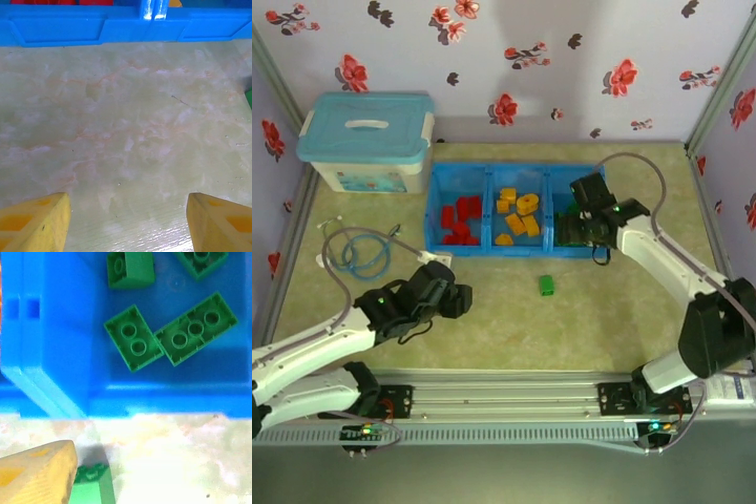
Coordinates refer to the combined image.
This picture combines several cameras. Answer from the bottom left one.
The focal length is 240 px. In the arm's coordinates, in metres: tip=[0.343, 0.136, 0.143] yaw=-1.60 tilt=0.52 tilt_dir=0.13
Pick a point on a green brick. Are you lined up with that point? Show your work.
Green brick: at (93, 485)
Spot straight below the gripper: (177, 415)
Error right in the image ≈ -0.070 m
Error up in the image ≈ -0.059 m
Image right, in the arm's axes = (cos(yaw), sin(yaw)) = (cos(-1.60), sin(-1.60)) = (-0.029, -1.000)
Image up, in the arm's axes = (-sin(yaw), cos(yaw)) = (1.000, -0.029)
Move = error right · image right + error up · image up = -0.070 · (-0.029, -1.000) + (-0.059) · (1.000, -0.029) = (-0.057, 0.072) m
Goal = tip + move = (0.343, 0.136) + (-0.057, 0.072) = (0.286, 0.208) m
Distance to move = √((-0.057)² + 0.072²) = 0.092 m
Lined up (within 0.02 m)? 0.092 ≥ 0.02, so no
